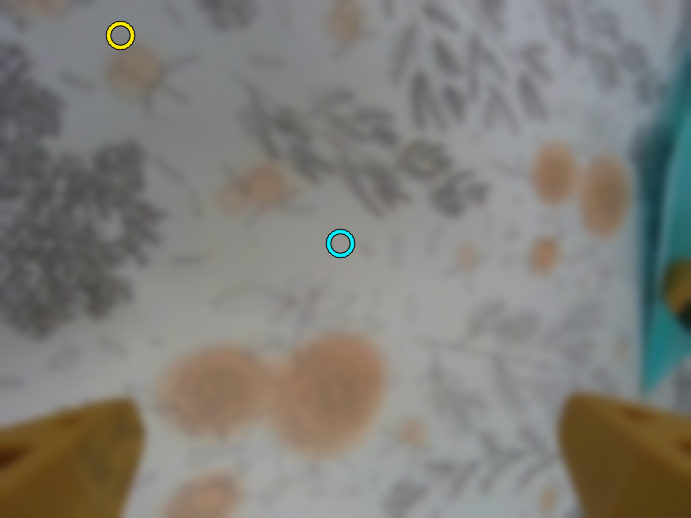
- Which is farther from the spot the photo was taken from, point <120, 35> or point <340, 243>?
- point <340, 243>
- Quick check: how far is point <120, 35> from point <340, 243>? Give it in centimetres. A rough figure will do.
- 9 cm
